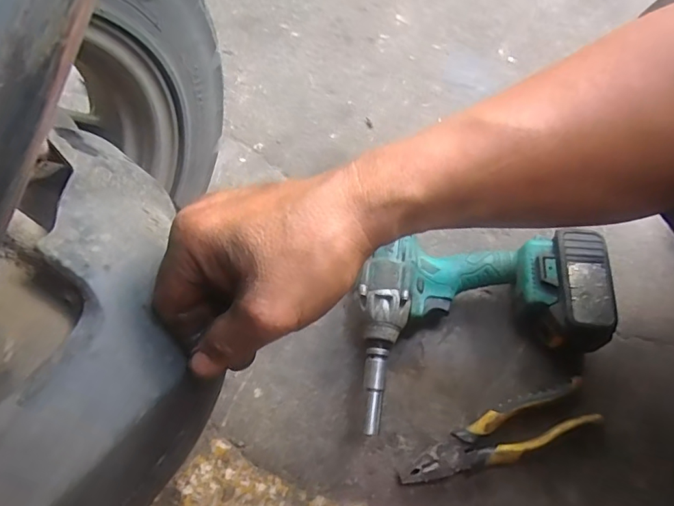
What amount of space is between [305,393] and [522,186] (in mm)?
340

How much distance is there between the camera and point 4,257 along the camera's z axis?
262 mm

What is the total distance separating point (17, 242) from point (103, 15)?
14.6 cm

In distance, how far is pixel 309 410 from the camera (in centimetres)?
49.8

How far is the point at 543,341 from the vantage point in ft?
1.592

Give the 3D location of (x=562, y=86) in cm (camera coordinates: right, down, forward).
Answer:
(10.4, -7.7, 22.4)

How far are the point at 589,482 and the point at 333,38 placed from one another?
608mm

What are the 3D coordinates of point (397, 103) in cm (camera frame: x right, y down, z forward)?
(7.9, -19.5, 65.1)

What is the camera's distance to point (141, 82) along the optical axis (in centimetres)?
37.6

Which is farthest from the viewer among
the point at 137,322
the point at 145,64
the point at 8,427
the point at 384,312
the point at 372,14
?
the point at 372,14

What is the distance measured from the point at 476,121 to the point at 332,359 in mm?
334

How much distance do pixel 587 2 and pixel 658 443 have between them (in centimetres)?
64.8

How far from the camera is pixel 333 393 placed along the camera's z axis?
1.653 ft

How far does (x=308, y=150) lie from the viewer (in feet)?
1.993

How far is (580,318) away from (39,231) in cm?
41.6

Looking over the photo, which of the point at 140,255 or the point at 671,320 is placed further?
the point at 671,320

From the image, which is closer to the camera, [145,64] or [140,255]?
[140,255]

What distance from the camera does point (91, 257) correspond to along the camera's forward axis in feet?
0.826

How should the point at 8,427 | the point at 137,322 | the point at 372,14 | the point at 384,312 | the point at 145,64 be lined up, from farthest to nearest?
the point at 372,14
the point at 384,312
the point at 145,64
the point at 137,322
the point at 8,427

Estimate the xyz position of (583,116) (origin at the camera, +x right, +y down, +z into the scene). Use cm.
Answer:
(11.0, -6.1, 21.7)

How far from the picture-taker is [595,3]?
755 millimetres

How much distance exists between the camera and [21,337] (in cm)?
23.3

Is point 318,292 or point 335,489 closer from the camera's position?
point 318,292
